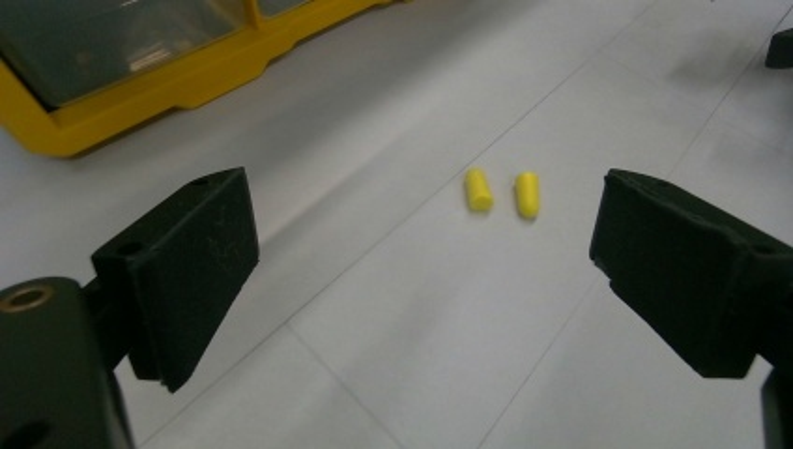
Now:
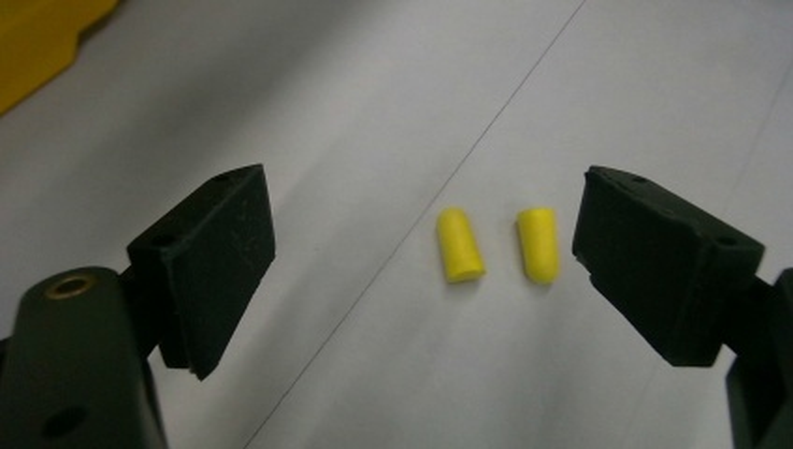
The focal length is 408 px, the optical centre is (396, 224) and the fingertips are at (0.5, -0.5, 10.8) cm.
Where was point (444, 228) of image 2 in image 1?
[469, 176]
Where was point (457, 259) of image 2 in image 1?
[476, 190]
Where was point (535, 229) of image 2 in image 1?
[525, 183]
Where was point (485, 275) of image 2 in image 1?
[492, 209]
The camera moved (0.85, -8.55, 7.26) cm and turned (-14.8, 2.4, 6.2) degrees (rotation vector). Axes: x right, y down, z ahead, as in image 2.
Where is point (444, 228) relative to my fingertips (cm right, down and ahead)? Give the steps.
In image 1: (469, 176)
Lens distortion: small
With the camera's turn undone = (469, 176) rotated by (14.8, -2.4, -6.2) degrees = (444, 57)
Disparity in y = 57 - 228 = -171 px
Pixels from centre = 57 - 224 = -167 px
Depth = (focal length * move down - pixels from centre * move ahead) / disparity = (408 * (-8.55) - (-167) * 7.26) / (-171) = (-3488.4 - (-1212.42)) / (-171) = -2275.98 / (-171) = 13.3 cm
Right of the camera = (x - centre x) * depth / focal length = (444 - 396) * 13.3 / 408 = 1.6 cm
Down from the camera = (y - centre y) * depth / focal length = (228 - 224) * 13.3 / 408 = 0.1 cm
From the fingertips = (right, down, depth) - fingertips = (1.6, 0.1, 13.3) - (0.5, -0.5, 10.8) = (1.1, 0.6, 2.5) cm
Between the fingers? no
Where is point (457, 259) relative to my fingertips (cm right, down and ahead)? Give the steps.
In image 1: (476, 190)
Lens distortion: small
With the camera's turn undone = (476, 190) rotated by (14.8, -2.4, -6.2) degrees = (452, 72)
Disparity in y = 72 - 259 = -187 px
Pixels from centre = 72 - 224 = -152 px
Depth = (focal length * move down - pixels from centre * move ahead) / disparity = (408 * (-8.55) - (-152) * 7.26) / (-187) = (-3488.4 - (-1103.52)) / (-187) = -2384.88 / (-187) = 12.8 cm
Right of the camera = (x - centre x) * depth / focal length = (457 - 396) * 12.8 / 408 = 1.9 cm
Down from the camera = (y - centre y) * depth / focal length = (259 - 224) * 12.8 / 408 = 1.1 cm
From the fingertips = (right, down, depth) - fingertips = (1.9, 1.1, 12.8) - (0.5, -0.5, 10.8) = (1.4, 1.6, 2.0) cm
Between the fingers? no
